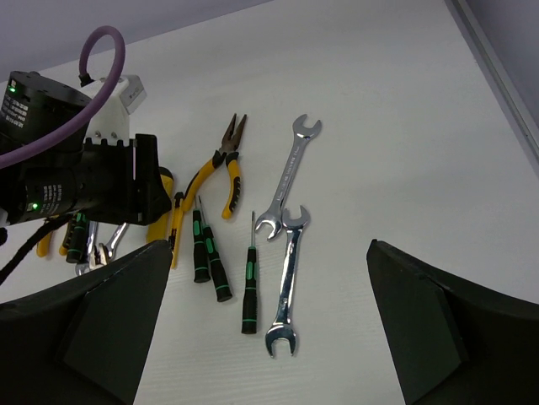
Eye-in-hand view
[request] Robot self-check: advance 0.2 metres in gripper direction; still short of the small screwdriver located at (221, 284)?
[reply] no
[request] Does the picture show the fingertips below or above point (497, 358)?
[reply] above
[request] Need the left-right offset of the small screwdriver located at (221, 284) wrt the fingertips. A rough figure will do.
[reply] 0.05 metres to the left
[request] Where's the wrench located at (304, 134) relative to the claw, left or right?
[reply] right
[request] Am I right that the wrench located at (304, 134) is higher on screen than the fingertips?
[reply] yes
